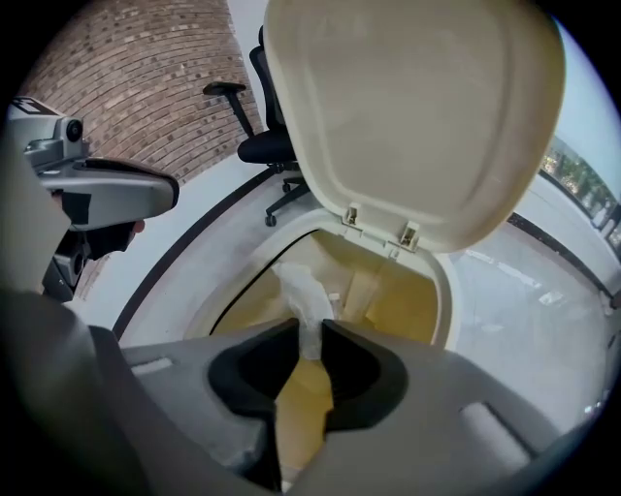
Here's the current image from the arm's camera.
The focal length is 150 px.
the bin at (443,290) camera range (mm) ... 113
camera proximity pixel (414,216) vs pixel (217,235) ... pixel (414,216)
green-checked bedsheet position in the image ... no green-checked bedsheet in this image
